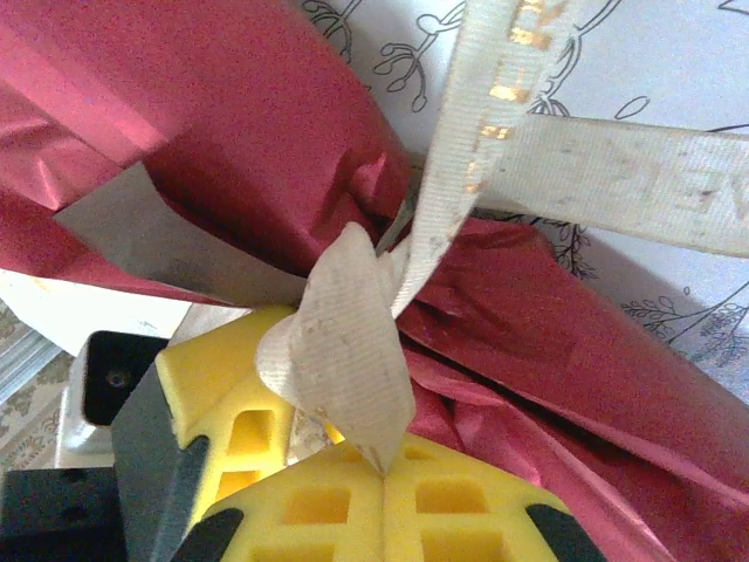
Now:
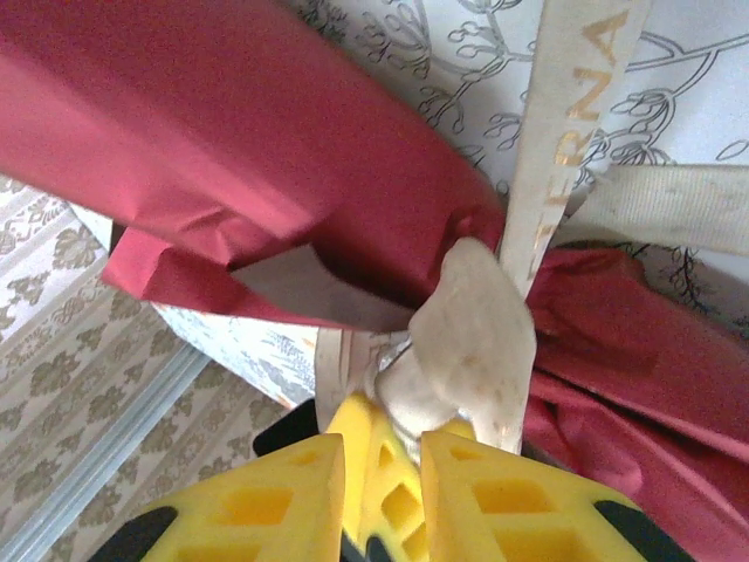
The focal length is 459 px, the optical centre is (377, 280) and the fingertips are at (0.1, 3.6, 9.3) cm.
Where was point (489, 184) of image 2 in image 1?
[388, 126]
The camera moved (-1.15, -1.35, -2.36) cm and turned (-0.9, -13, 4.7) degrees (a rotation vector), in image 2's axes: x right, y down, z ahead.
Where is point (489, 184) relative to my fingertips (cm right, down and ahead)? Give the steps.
Same point in image 1: (388, 126)
Lens distortion: small
Without the rotation = (388, 126) rotated by (0.9, 13, -4.7) degrees = (481, 109)
Shift in y = 109 - 184 = -75 px
Pixels from centre = 109 - 280 = -171 px
Depth = (focal length * move down - pixels from centre * move ahead) / shift = (459 * (-1.35) - (-171) * (-2.36)) / (-75) = (-619.65 - 403.56) / (-75) = -1023.21 / (-75) = 13.6 cm
Right of the camera = (x - centre x) * depth / focal length = (489 - 377) * 13.6 / 459 = 3.3 cm
Down from the camera = (y - centre y) * depth / focal length = (184 - 280) * 13.6 / 459 = -2.8 cm
From the fingertips = (right, down, depth) - fingertips = (3.3, -2.8, 13.6) - (0.1, 3.6, 9.3) = (3.2, -6.4, 4.3) cm
Between the fingers? no
